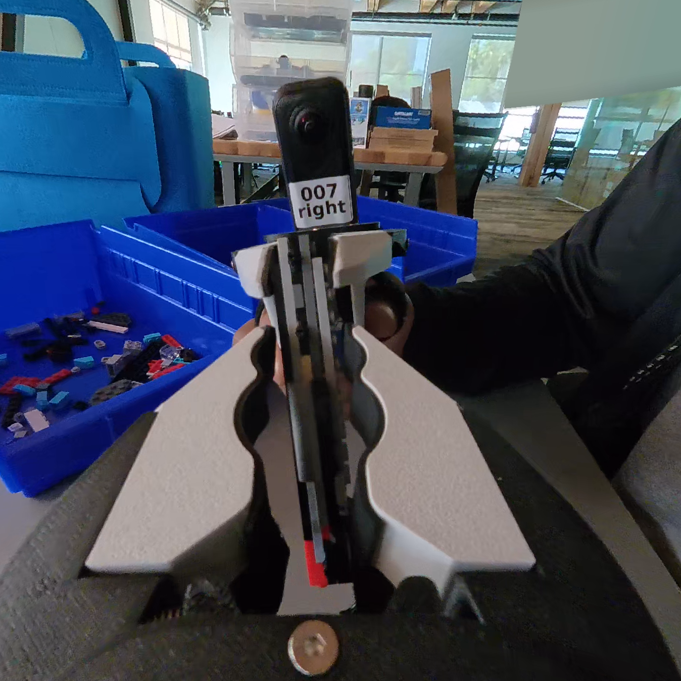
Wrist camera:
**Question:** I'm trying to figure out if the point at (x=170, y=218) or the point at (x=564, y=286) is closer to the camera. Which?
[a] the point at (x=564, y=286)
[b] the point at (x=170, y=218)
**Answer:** a

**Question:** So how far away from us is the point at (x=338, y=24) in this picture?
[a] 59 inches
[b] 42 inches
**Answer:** a

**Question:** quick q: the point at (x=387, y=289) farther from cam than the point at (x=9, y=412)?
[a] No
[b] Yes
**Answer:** a

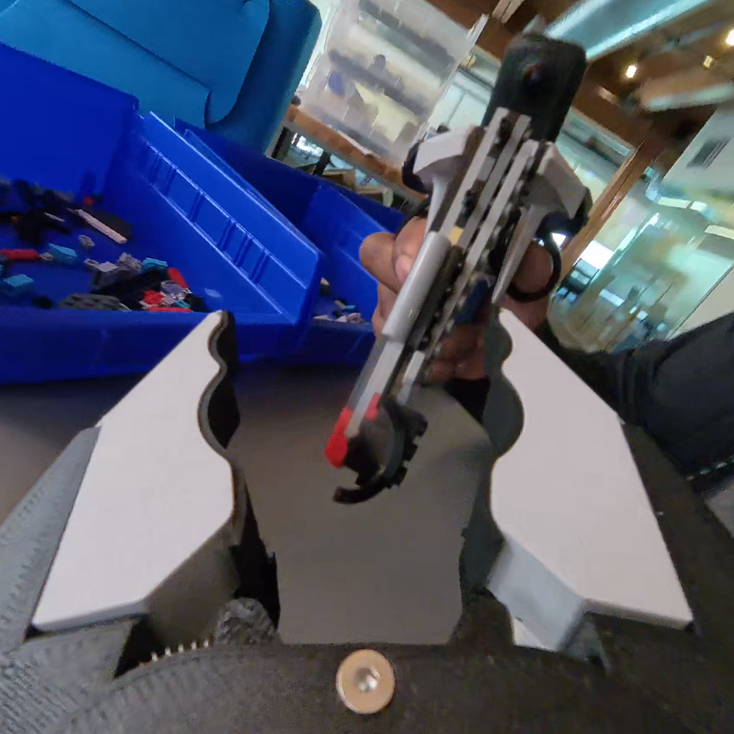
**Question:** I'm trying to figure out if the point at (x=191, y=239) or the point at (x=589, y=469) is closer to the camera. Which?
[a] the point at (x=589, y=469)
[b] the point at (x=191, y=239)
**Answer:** a

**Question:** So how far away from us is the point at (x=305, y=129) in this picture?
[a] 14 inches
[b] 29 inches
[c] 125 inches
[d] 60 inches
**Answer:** d

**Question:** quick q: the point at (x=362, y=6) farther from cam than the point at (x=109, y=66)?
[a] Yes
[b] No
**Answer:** a

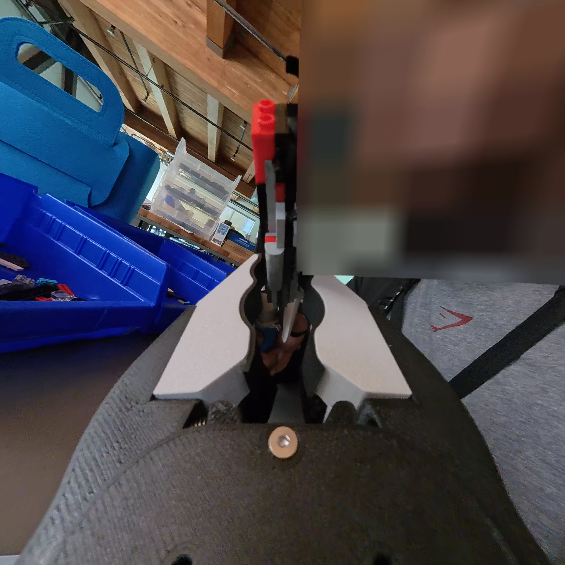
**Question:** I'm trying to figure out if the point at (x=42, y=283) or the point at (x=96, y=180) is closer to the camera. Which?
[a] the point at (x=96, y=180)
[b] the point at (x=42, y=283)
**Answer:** b

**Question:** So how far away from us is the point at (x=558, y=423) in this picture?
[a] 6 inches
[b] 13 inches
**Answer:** a

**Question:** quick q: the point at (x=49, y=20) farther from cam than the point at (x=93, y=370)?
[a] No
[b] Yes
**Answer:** b

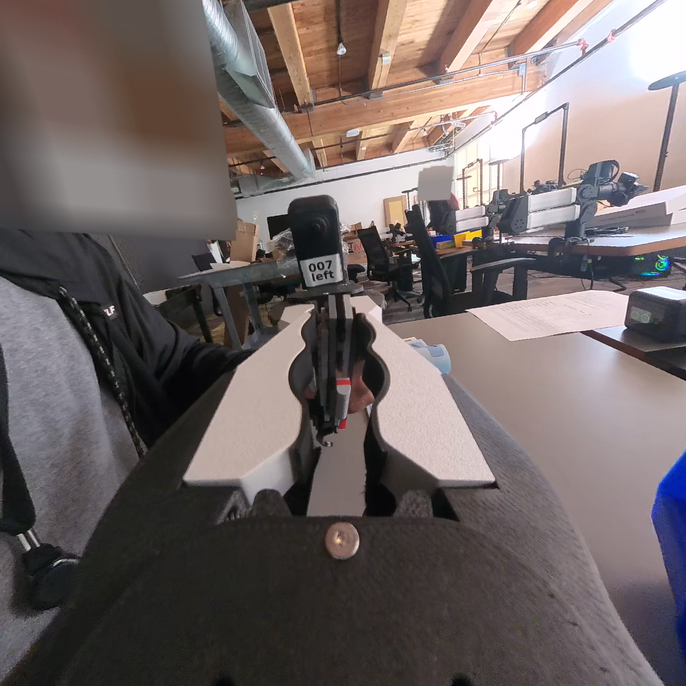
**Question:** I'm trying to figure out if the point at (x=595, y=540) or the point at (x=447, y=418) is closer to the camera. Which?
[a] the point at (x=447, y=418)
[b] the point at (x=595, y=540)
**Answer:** a

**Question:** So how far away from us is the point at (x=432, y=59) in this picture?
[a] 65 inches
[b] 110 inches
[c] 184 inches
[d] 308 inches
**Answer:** c

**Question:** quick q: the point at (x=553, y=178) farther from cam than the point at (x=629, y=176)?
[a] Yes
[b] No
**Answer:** a

